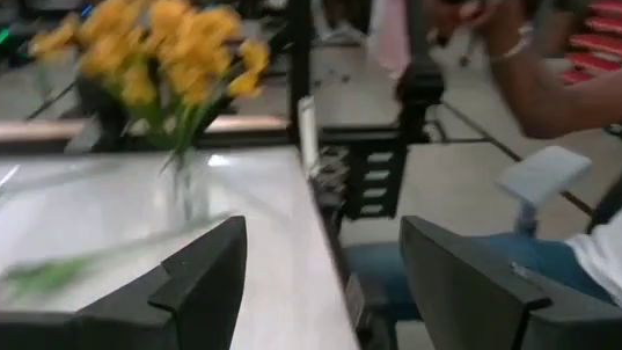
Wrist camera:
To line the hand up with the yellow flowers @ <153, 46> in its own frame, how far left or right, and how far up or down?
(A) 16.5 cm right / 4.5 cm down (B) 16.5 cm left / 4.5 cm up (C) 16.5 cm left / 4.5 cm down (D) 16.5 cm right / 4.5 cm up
(B) 16.5 cm left / 4.5 cm up
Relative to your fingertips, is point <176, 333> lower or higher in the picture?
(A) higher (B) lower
(B) lower
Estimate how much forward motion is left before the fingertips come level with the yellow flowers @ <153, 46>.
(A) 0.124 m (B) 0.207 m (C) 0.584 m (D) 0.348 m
(D) 0.348 m
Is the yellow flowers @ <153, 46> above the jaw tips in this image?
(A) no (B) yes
(B) yes
